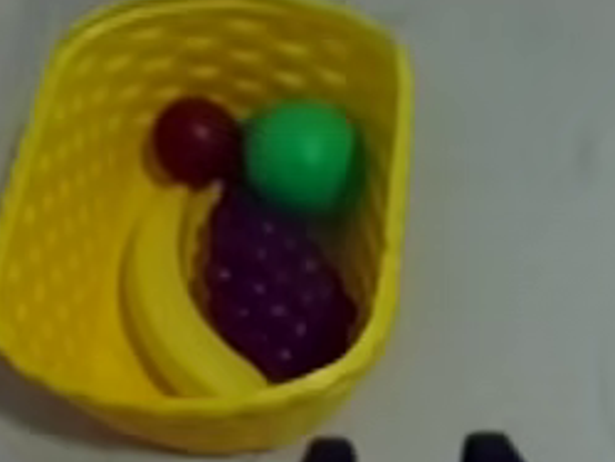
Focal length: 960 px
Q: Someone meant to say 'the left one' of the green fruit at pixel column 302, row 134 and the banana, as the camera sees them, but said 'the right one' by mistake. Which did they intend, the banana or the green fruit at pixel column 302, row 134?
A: the banana
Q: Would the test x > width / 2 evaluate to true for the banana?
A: no
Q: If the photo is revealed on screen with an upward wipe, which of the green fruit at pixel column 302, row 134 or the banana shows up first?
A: the banana
